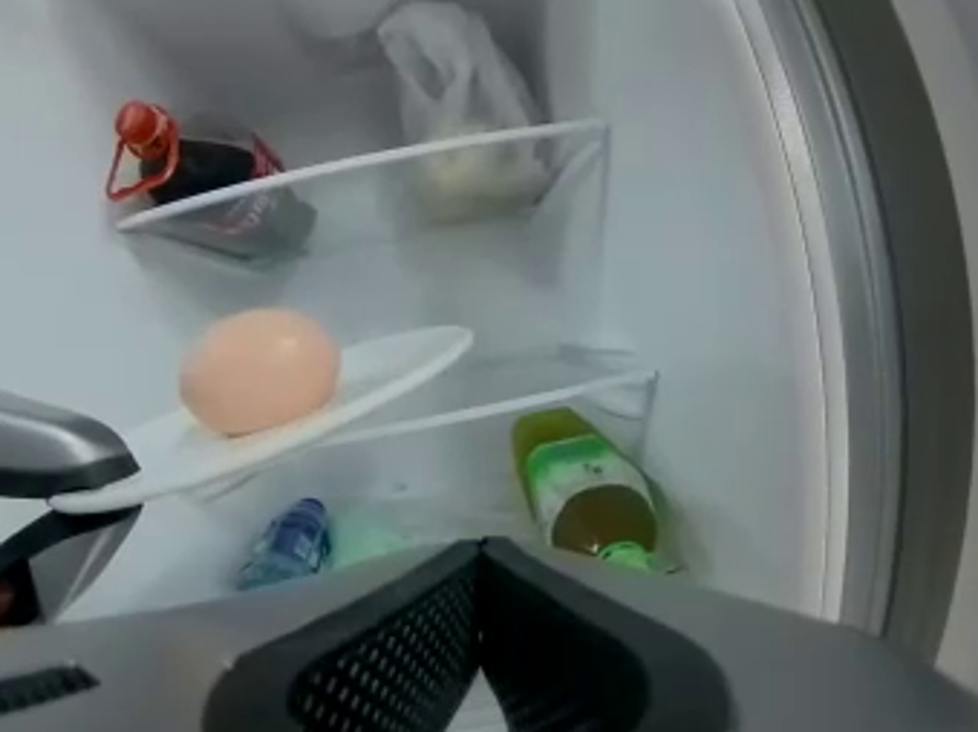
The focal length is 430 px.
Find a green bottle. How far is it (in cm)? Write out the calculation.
Location: (587, 494)
Edges: (531, 511), (640, 474)
Size in pixels = sqrt((640 - 531)^2 + (511 - 474)^2) = 115 px
Actual size: about 9.1 cm
Distance from the camera = focal length * actual size / size in pixels = 430 * 9.1 / 115 = 34.0 cm
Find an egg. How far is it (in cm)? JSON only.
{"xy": [266, 367], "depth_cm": 12.2}
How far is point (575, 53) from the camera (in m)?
0.33
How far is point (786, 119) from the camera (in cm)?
15.5
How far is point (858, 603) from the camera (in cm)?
14.5
